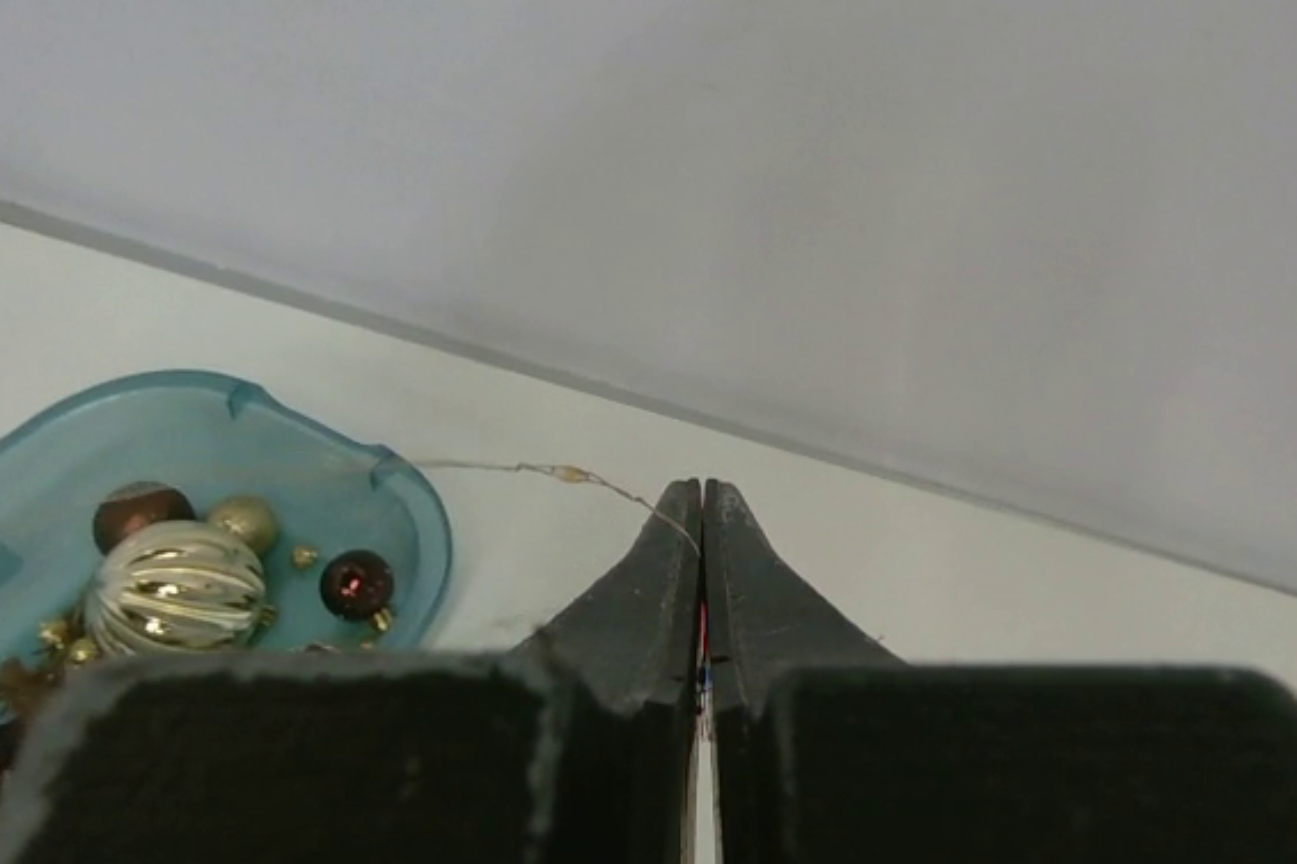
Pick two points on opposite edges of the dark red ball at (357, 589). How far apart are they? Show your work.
Physical span ≈ 3.5 cm
Edge pixels: (357, 551), (357, 619)
Apparent span = 619 − 551 = 68 px
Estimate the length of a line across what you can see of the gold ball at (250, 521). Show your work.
Physical span ≈ 3.4 cm
Edge pixels: (220, 502), (276, 537)
Apparent span = √((276 − 220)² + (537 − 502)²) = 66 px
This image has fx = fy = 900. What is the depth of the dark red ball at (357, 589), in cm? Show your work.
Distance from the camera = focal length × physical span ÷ apparent span = 900 × 3.5 ÷ 68 = 46.3 cm
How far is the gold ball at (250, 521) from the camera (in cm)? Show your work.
Distance from the camera = focal length × physical span ÷ apparent span = 900 × 3.4 ÷ 66 = 46.4 cm
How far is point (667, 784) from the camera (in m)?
0.053
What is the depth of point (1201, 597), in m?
0.518
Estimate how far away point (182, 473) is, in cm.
48.9
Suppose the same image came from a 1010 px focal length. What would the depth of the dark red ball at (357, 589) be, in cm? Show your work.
Distance from the camera = focal length × physical span ÷ apparent span = 1010 × 3.5 ÷ 68 = 52.0 cm
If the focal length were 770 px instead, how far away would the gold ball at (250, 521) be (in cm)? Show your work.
Distance from the camera = focal length × physical span ÷ apparent span = 770 × 3.4 ÷ 66 = 39.7 cm
